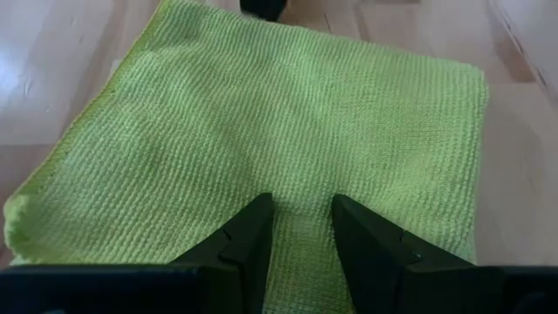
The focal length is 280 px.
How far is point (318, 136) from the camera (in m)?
0.113
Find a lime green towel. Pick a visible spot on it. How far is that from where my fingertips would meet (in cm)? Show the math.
Where the fingertips would meet: at (307, 208), depth ≈ 11.0 cm
Lime green towel: at (248, 107), depth ≈ 11.6 cm
Ahead = object depth - fingertip depth = 11.6 - 11.0 = 0.6 cm
Right of the fingertips ≈ -2.3 cm
Down from the fingertips ≈ -4.0 cm
Distance = √(ahead² + right² + down²) = √(0.6² + (-2.3)² + (-4.0)²) = 4.7 cm
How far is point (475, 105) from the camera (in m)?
0.109
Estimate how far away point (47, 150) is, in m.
0.102
